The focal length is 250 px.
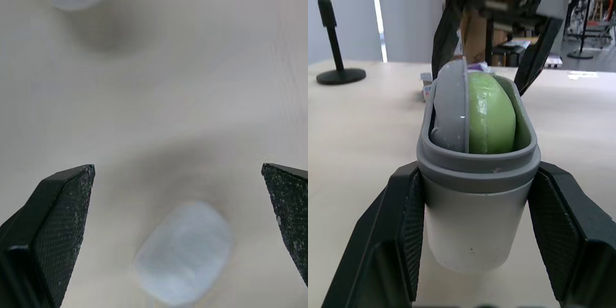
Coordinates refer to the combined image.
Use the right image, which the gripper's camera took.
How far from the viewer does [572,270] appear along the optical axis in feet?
0.204

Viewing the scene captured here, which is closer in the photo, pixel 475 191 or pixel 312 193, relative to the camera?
pixel 475 191

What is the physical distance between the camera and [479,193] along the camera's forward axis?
0.238 ft

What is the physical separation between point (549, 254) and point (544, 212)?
0.012m

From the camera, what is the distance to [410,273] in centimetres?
6.4

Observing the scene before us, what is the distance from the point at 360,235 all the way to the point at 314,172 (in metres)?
0.222

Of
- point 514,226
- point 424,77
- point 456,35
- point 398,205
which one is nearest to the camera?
point 398,205

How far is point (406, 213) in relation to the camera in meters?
0.065

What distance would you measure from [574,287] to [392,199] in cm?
5.2

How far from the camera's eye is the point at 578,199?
0.220ft

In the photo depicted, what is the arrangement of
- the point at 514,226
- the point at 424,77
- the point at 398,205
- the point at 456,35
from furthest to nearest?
the point at 424,77 → the point at 456,35 → the point at 514,226 → the point at 398,205

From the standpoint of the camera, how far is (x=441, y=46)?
19.4 cm

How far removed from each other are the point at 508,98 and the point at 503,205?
3.8 cm

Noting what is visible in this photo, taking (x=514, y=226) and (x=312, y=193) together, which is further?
(x=312, y=193)

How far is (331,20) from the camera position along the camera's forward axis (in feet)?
1.555

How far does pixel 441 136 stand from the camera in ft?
0.260

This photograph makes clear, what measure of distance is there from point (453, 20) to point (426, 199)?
0.151m

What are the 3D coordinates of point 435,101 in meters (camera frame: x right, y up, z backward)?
(-0.009, 0.017, -0.083)

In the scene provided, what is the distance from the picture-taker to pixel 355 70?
557mm

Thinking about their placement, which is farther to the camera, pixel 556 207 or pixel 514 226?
pixel 514 226

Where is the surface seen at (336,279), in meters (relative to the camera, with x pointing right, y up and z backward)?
(-0.026, -0.026, -0.052)

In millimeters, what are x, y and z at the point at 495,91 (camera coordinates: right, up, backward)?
(11, 21, -86)

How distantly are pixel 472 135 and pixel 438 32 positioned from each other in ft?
0.474
